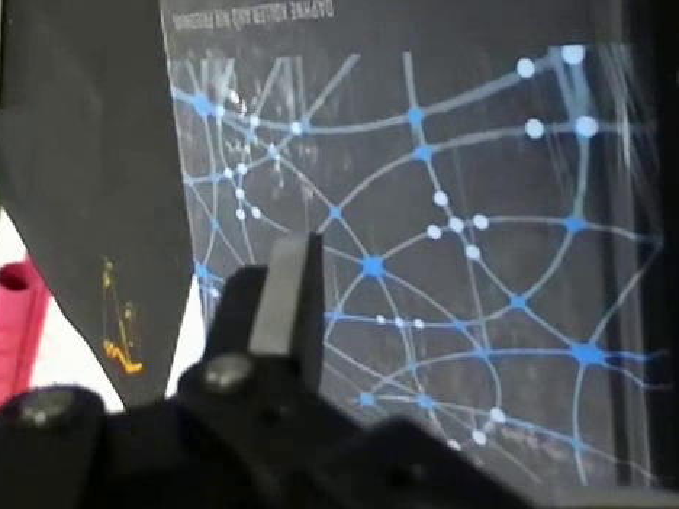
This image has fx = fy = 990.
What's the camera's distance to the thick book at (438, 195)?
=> The thick book at (438, 195) sits about 10.2 in away.
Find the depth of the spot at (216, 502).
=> Around 4.5 in.
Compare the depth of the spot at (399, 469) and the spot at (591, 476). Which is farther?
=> The spot at (591, 476) is further.
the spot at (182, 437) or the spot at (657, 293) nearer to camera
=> The spot at (182, 437), by the look of it.
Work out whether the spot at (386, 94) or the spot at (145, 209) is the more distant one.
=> The spot at (145, 209) is further away.
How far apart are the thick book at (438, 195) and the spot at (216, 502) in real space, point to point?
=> About 6.1 in.
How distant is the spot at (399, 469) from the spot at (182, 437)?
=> 1.2 in
